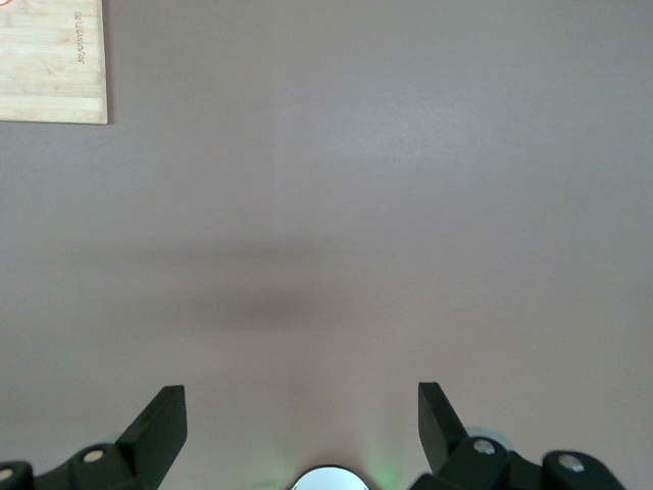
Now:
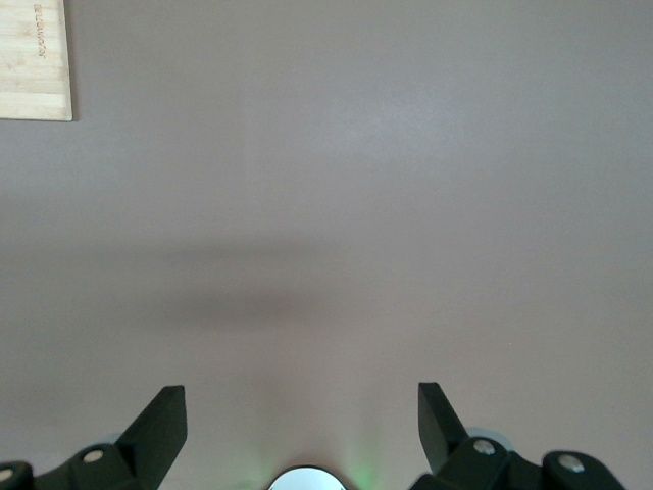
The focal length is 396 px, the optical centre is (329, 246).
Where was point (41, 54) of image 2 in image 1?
[80, 60]
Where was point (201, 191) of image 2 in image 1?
[231, 193]
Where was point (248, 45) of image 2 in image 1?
[279, 50]
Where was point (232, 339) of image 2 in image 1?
[258, 338]
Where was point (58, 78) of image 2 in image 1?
[95, 82]
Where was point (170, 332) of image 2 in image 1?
[198, 331]
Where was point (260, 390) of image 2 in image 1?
[285, 389]
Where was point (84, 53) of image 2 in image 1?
[120, 58]
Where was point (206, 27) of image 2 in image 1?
[239, 32]
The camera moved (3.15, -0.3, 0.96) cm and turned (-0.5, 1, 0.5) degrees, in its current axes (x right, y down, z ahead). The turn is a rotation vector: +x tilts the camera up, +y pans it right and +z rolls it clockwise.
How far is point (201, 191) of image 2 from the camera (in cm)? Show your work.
In image 1: (231, 193)
Lens distortion: small
Corrected for the turn = (231, 193) rotated by (0.5, -1, -0.5) degrees = (223, 190)
Disparity in x = 223 - 201 = 22 px
Pixels from centre = 223 - 329 = -106 px
Depth = (focal length * move right - pixels from centre * move ahead) / disparity = (396 * 3.15 - (-106) * 0.96) / 22 = (1247.4 - (-101.76)) / 22 = 1349.16 / 22 = 61.3 cm
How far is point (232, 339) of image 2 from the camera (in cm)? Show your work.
In image 1: (258, 338)
Lens distortion: small
Corrected for the turn = (258, 338) rotated by (0.5, -1, -0.5) degrees = (252, 335)
Disparity in x = 252 - 232 = 20 px
Pixels from centre = 252 - 329 = -77 px
Depth = (focal length * move right - pixels from centre * move ahead) / disparity = (396 * 3.15 - (-77) * 0.96) / 20 = (1247.4 - (-73.92)) / 20 = 1321.32 / 20 = 66.1 cm
